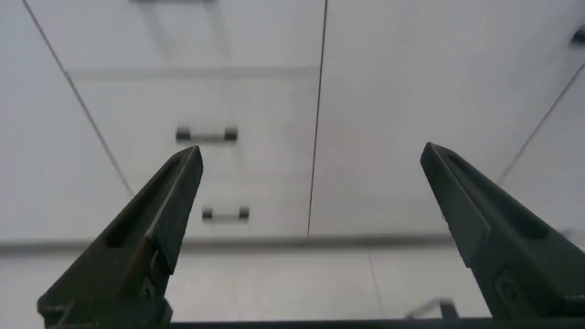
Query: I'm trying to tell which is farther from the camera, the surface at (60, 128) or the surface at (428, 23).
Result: The surface at (60, 128)
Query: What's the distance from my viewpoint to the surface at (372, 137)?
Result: Around 53.9 cm
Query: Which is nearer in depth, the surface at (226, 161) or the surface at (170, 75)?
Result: The surface at (170, 75)
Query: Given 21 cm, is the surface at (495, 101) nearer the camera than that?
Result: No
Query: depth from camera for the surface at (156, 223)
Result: Around 8.4 cm
